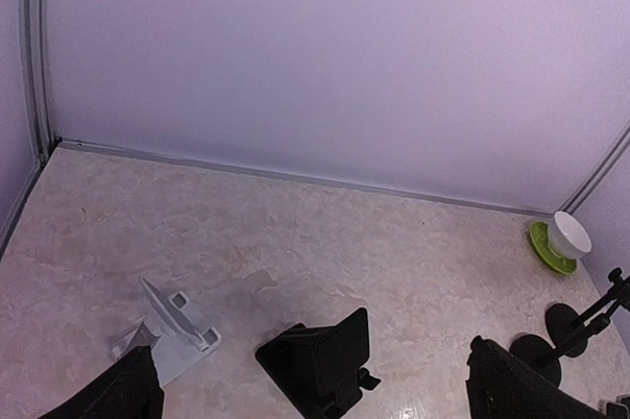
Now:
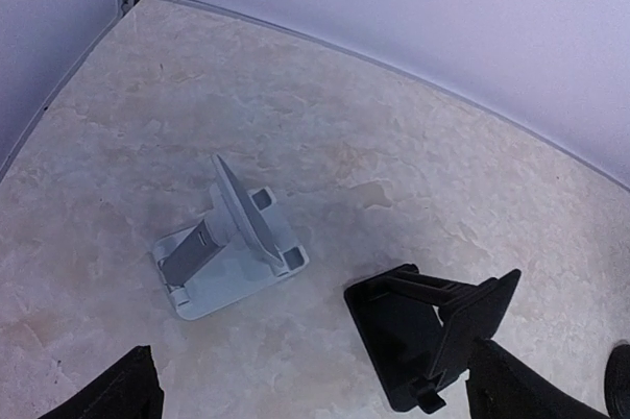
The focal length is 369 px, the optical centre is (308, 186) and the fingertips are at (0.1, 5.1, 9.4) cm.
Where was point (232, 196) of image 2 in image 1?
[158, 302]
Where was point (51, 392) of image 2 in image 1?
out of view
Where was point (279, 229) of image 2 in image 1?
[196, 319]
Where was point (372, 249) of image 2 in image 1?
[269, 319]
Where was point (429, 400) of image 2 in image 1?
[334, 414]
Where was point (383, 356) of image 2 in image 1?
[295, 393]
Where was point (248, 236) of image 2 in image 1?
[175, 327]
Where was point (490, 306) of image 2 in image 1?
[350, 337]
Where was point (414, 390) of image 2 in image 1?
[321, 409]
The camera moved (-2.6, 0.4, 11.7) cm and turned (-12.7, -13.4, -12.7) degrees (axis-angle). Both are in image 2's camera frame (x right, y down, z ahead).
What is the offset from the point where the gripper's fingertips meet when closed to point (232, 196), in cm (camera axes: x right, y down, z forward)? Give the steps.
Match in image 1: (158, 302)
Lens distortion: too large to triangulate
Estimated depth ≈ 19.3 cm
Right of the camera = (x - centre x) · depth / focal length = (232 - 308) · 19.3 / 369 = -4.0 cm
Down from the camera = (y - centre y) · depth / focal length = (196 - 186) · 19.3 / 369 = 0.5 cm
Offset = (right, down, depth) - fingertips = (-4.0, 0.5, 19.3) - (0.1, 5.1, 9.4) = (-4.1, -4.6, 9.9) cm
Is that point where the fingertips would close? no
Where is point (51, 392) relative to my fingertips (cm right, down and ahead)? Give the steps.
Match in image 1: out of view, so can't triangulate
Estimated depth ≈ 18.9 cm
Right of the camera ≈ -18.4 cm
Down from the camera ≈ 14.7 cm
Offset = (right, down, depth) - fingertips = (-18.4, 14.7, 18.9) - (0.1, 5.1, 9.4) = (-18.5, 9.6, 9.5) cm
Is that point where the fingertips would close? no
